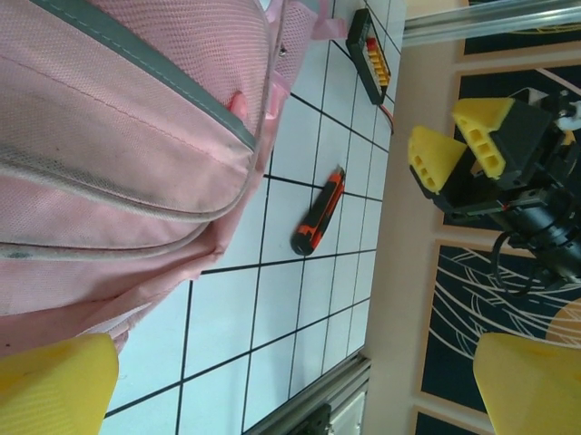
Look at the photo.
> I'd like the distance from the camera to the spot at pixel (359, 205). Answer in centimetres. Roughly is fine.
63 cm.
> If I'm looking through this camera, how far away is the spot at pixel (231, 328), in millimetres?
377 mm.
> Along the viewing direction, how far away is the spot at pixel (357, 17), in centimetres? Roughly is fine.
52 cm.
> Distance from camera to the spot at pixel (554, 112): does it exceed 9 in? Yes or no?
Yes.
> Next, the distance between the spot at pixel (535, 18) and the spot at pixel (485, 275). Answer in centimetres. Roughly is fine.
49 cm.
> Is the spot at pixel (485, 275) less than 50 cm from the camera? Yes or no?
No.
